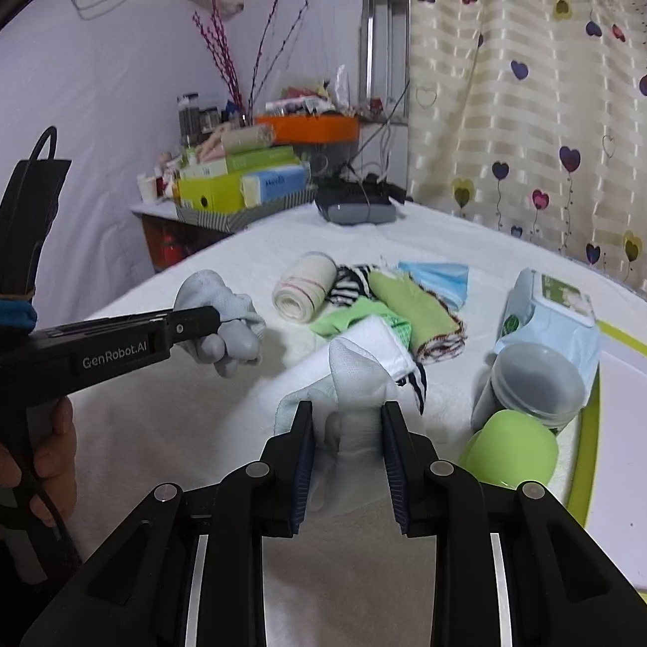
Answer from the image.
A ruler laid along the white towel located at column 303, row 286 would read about 7.7 cm.
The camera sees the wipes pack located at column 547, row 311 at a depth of 20.8 cm.
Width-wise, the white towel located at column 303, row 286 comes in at 4.7 cm.
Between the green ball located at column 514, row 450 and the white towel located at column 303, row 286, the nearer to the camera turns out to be the green ball.
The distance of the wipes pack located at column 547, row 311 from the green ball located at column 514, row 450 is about 13.6 cm.
